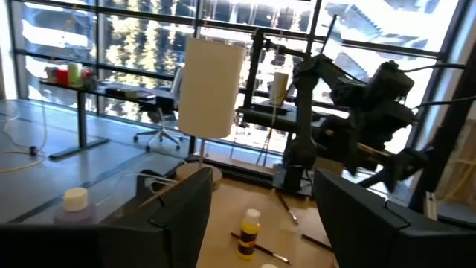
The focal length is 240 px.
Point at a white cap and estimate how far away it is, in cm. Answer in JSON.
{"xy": [75, 198], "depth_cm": 31.4}
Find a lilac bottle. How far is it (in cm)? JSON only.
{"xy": [75, 213], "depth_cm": 31.5}
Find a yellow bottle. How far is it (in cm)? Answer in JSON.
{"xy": [250, 223], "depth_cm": 46.0}
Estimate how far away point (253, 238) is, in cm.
46.6
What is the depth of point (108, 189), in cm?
208.1
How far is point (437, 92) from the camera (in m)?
2.845
